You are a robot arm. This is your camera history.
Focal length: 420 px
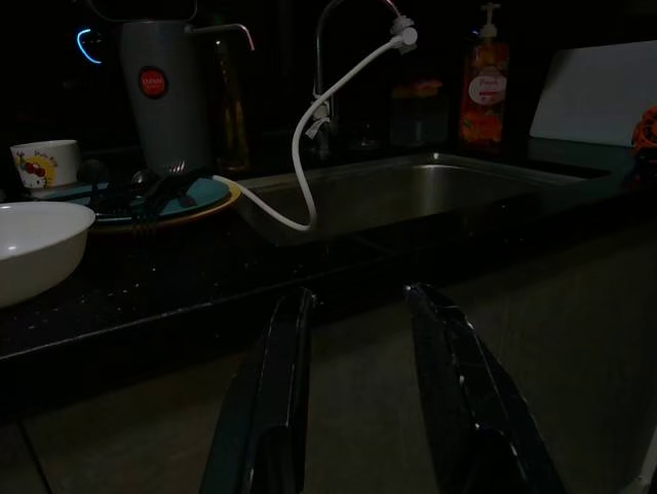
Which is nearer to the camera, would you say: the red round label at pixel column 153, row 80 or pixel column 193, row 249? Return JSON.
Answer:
{"answer": "pixel column 193, row 249"}
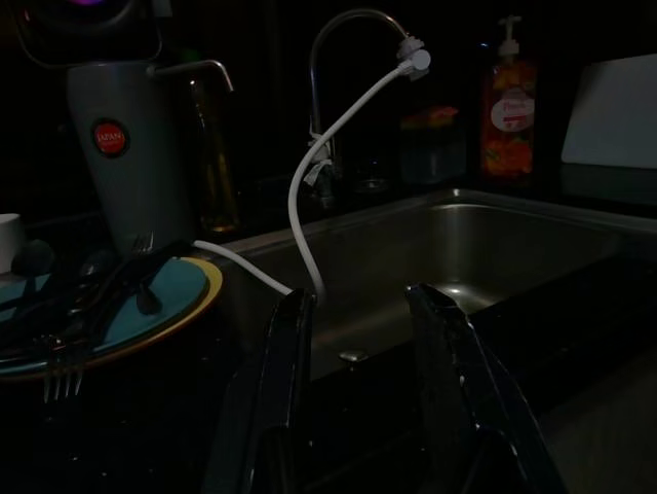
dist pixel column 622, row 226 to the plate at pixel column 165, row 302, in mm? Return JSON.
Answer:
{"answer_mm": 571}
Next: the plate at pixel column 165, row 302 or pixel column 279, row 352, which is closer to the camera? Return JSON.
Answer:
{"answer": "pixel column 279, row 352"}
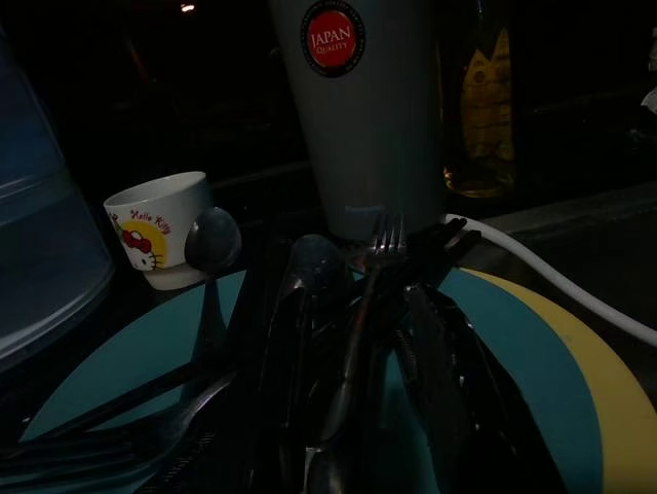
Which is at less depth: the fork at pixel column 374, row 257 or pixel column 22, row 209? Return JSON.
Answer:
{"answer": "fork at pixel column 374, row 257"}
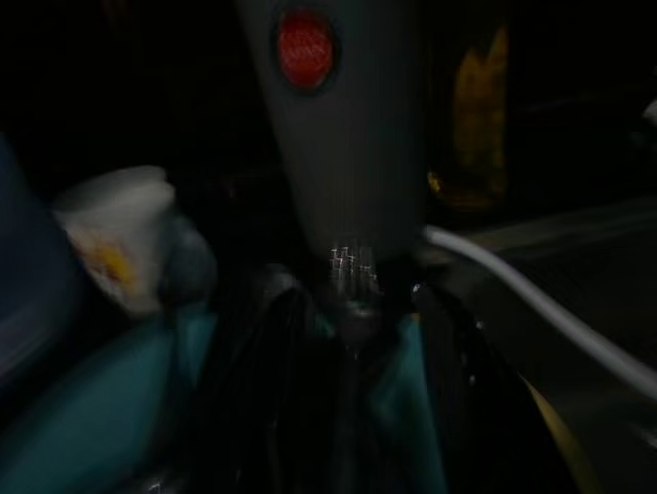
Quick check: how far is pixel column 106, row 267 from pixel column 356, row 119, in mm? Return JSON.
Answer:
{"answer_mm": 207}
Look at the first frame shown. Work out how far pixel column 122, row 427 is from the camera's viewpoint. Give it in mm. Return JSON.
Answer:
{"answer_mm": 324}
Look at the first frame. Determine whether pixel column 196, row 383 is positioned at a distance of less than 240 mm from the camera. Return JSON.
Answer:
{"answer": false}
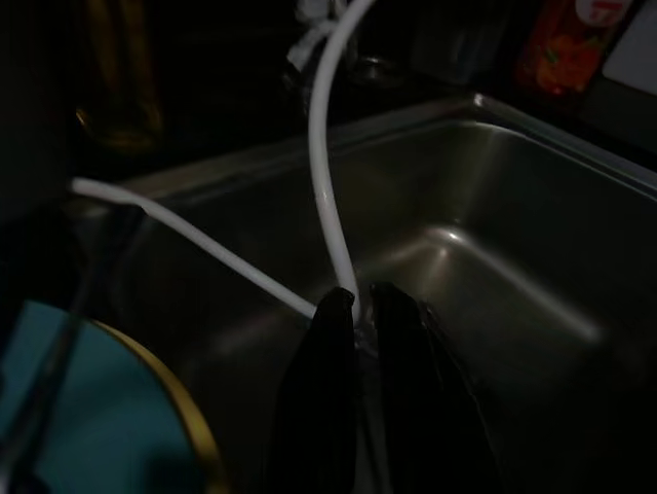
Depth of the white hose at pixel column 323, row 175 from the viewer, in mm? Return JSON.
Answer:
{"answer_mm": 249}
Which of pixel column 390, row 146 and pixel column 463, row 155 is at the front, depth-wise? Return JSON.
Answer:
{"answer": "pixel column 390, row 146"}
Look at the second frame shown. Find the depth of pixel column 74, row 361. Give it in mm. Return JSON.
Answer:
{"answer_mm": 266}
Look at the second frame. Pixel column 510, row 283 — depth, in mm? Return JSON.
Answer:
{"answer_mm": 704}
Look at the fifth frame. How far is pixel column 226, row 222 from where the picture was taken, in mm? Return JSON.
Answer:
{"answer_mm": 357}
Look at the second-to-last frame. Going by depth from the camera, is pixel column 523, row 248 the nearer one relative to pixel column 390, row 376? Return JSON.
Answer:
{"answer": false}
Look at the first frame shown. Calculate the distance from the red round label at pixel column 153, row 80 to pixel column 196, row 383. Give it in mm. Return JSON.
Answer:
{"answer_mm": 474}
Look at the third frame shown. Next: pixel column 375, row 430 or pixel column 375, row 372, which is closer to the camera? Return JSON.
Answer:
{"answer": "pixel column 375, row 430"}
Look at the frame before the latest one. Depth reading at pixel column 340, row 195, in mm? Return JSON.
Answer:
{"answer_mm": 287}
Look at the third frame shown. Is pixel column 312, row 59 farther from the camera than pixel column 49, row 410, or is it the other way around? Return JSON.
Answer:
{"answer": "pixel column 312, row 59"}
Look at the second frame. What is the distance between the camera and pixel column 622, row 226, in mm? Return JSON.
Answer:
{"answer_mm": 546}
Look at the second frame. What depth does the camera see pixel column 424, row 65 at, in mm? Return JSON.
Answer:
{"answer_mm": 616}
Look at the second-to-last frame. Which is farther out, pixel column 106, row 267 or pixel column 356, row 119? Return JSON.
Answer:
{"answer": "pixel column 106, row 267"}
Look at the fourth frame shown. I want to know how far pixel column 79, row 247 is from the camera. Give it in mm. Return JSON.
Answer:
{"answer_mm": 303}
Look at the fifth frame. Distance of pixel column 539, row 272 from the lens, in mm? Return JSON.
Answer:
{"answer_mm": 542}
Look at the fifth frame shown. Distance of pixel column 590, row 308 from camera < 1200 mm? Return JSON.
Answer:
{"answer": true}
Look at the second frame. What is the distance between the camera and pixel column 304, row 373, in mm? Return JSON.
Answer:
{"answer_mm": 80}
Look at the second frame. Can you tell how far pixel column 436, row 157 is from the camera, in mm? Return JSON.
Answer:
{"answer_mm": 789}
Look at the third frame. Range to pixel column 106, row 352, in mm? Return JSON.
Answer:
{"answer_mm": 214}
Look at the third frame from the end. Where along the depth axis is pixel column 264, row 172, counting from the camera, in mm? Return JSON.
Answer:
{"answer_mm": 445}
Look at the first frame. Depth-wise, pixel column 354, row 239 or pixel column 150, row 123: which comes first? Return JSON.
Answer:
{"answer": "pixel column 354, row 239"}
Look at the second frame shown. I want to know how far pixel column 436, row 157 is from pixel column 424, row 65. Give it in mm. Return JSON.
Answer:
{"answer_mm": 210}
